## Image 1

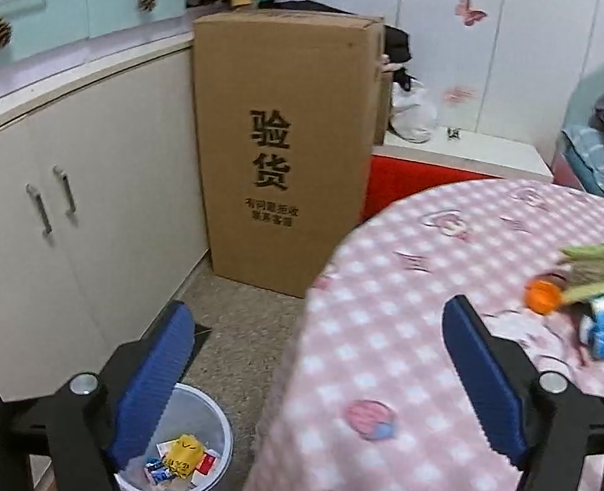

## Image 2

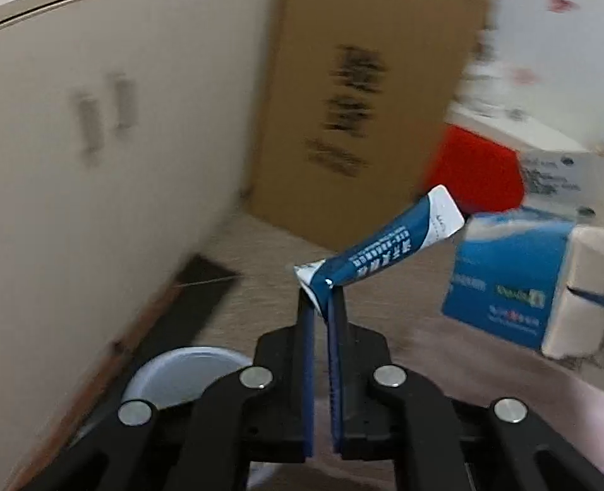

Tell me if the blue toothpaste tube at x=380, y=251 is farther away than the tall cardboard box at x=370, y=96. no
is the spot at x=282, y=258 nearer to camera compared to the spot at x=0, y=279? no
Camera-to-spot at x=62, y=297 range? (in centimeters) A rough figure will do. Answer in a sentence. It's 54 cm away.
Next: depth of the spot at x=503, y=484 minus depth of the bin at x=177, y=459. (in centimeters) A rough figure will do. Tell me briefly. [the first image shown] -55 cm.
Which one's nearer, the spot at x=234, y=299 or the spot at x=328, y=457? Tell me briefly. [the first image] Closer: the spot at x=328, y=457
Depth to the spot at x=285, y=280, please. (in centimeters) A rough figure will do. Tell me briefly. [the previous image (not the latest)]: Close to 121 cm.
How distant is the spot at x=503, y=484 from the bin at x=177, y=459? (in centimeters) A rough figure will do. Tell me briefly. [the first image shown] About 74 cm, straight-line.
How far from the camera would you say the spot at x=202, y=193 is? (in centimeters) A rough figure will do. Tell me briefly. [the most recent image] Close to 89 cm.
